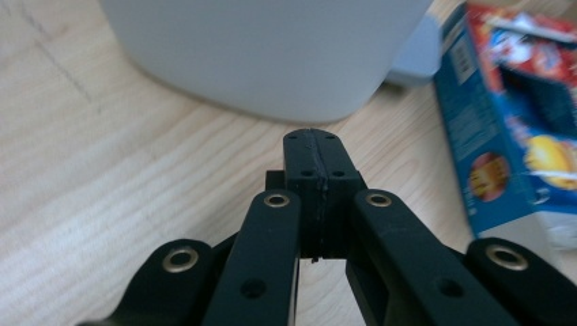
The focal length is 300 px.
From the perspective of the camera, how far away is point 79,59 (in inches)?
7.45

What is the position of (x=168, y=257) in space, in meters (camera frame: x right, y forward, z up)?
(-0.025, 0.062, -0.020)

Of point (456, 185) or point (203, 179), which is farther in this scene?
point (456, 185)

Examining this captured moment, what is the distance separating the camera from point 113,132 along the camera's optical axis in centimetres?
16.7

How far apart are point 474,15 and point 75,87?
0.263m

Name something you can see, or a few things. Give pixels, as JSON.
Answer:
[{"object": "carton", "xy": [517, 122]}]

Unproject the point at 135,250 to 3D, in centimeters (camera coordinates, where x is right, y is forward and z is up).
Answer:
(-7.2, 13.8, -4.1)

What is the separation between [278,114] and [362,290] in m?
0.121

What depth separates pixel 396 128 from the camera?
0.198 metres

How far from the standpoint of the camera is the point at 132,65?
19.2cm

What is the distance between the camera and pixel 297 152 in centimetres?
10.6

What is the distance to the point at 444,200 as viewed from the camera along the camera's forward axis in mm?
175

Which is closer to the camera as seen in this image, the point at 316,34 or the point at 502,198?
the point at 316,34

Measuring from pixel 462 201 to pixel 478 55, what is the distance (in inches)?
3.63

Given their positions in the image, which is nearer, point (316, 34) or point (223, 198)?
point (316, 34)

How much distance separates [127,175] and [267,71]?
92 mm

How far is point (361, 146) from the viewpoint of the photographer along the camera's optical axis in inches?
7.34

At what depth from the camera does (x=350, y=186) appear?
0.088m
